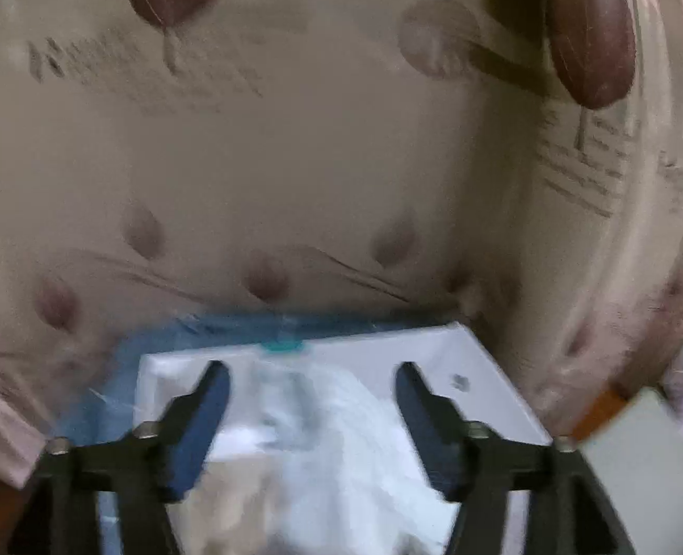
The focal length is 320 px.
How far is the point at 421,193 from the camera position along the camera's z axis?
0.33 meters

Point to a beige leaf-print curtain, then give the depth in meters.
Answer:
[264, 152], 0.280 meters

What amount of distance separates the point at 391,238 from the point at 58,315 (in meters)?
0.43

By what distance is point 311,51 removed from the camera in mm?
220

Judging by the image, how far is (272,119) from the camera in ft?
0.85

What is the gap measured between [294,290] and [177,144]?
9.23 inches

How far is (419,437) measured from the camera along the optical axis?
0.09m

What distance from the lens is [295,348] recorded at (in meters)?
0.25

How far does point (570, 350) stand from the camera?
0.41 m

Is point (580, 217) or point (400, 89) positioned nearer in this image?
point (580, 217)

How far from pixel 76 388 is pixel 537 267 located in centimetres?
61.2

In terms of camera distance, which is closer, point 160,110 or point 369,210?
point 160,110

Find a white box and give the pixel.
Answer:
(369, 352)

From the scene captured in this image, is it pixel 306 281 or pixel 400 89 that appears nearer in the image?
pixel 400 89

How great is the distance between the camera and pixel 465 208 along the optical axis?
1.153 ft

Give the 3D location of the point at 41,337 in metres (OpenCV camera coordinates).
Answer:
(-0.381, 0.078, 0.272)

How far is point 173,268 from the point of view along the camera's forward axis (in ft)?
1.17

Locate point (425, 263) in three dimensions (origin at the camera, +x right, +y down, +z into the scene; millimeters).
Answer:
(110, -18, 409)

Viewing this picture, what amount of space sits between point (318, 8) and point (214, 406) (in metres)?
0.28
